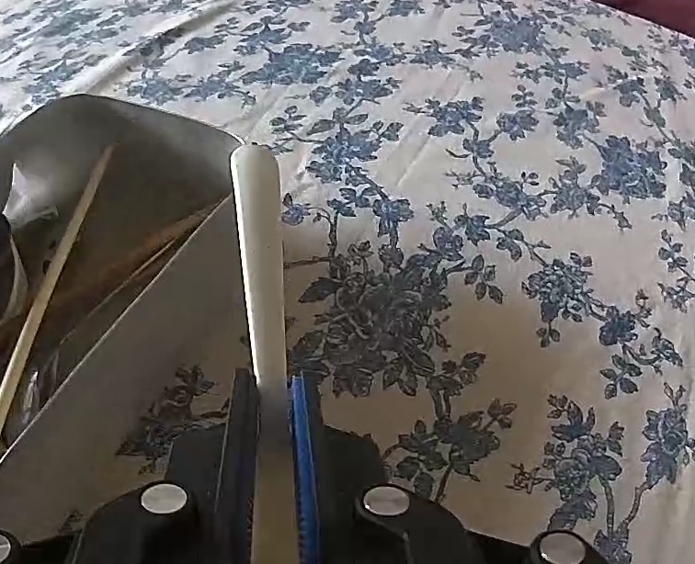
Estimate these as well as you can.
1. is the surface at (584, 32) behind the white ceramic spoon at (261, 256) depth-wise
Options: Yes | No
Yes
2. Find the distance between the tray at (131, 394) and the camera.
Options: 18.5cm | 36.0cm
18.5cm
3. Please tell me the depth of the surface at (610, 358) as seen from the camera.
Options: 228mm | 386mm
228mm
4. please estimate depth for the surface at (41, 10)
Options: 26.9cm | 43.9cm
43.9cm
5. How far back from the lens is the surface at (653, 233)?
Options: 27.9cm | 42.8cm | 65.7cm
27.9cm
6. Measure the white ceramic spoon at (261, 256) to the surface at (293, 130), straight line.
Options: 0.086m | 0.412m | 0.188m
0.188m
